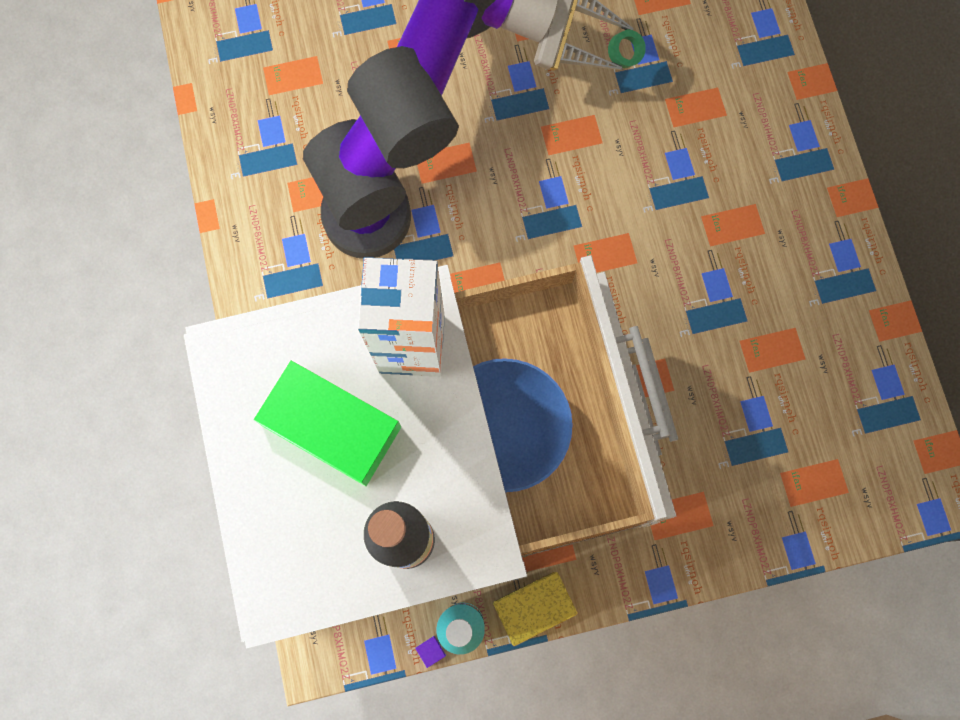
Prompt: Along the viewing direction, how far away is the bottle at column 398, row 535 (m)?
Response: 0.81

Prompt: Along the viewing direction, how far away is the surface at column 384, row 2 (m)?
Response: 1.56

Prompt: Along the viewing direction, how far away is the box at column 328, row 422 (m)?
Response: 1.02

